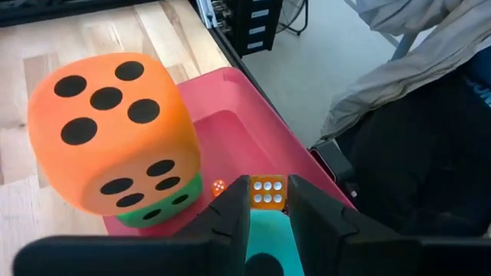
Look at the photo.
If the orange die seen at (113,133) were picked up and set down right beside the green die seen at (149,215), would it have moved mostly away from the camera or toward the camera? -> Away from the camera.
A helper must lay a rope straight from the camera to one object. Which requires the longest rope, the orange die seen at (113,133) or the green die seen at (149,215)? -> The green die.
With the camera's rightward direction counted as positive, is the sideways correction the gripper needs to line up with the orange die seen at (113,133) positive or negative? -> Negative.
